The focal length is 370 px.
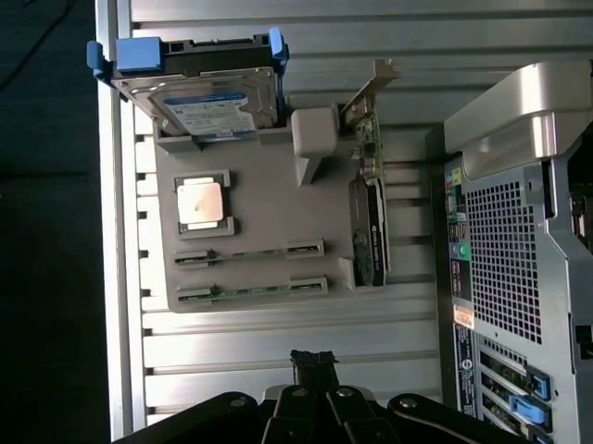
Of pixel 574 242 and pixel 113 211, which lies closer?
pixel 574 242

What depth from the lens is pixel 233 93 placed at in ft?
0.842

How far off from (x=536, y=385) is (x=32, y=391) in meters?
1.468

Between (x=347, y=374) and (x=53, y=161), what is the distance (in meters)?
1.287

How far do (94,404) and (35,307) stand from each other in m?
0.377

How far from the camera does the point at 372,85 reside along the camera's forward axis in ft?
0.898

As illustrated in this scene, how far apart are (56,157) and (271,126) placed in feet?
3.960

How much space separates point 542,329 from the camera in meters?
0.235

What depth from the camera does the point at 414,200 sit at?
1.256 ft

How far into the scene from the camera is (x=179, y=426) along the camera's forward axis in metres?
0.086

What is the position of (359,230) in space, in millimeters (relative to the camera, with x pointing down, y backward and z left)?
(4, -325, -56)

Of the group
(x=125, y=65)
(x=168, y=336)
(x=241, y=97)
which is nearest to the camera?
(x=125, y=65)

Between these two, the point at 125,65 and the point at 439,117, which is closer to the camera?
the point at 125,65

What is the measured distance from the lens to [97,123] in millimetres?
1239

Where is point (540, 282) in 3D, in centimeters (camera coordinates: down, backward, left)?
(3.7, -23.5, -15.9)

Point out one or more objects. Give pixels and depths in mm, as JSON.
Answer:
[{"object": "grey holder", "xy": [259, 185], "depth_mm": 370}, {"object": "blue-labelled hard drive", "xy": [208, 107], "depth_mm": 277}, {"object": "square silver CPU", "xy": [203, 201], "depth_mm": 354}, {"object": "upright expansion card", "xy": [369, 231], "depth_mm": 299}]

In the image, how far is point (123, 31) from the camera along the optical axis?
1.249ft

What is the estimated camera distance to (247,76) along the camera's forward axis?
0.233 metres
